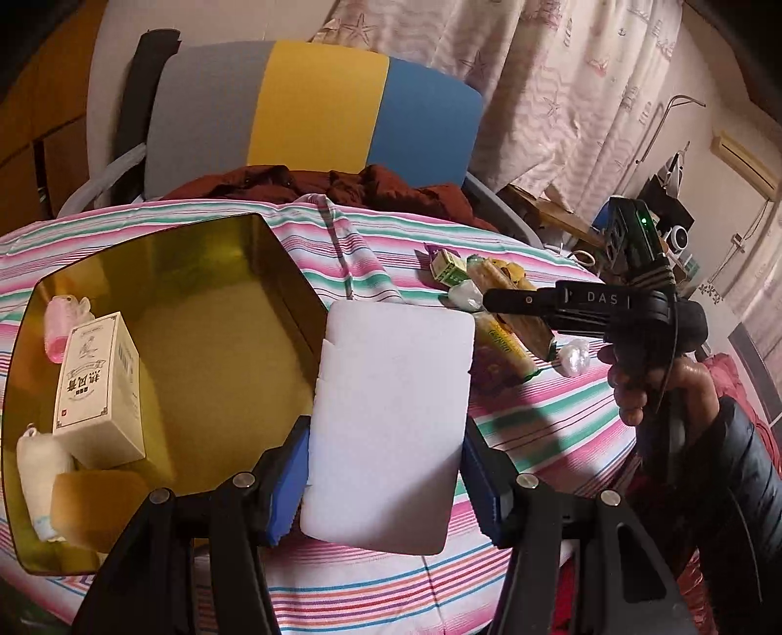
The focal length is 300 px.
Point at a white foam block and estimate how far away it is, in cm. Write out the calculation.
Location: (392, 391)
Endpoints: (312, 417), (463, 436)
Size in pixels = sqrt((463 - 312)**2 + (436 - 417)**2) = 152 px
Physical size ~ 5.5 cm
Depth = focal length * physical size / size in pixels = 300 * 5.5 / 152 = 10.9 cm
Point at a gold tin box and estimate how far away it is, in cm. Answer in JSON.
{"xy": [226, 323], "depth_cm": 24.3}
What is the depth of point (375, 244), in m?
0.400
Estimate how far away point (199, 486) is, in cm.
15.3
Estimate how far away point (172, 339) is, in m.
0.214
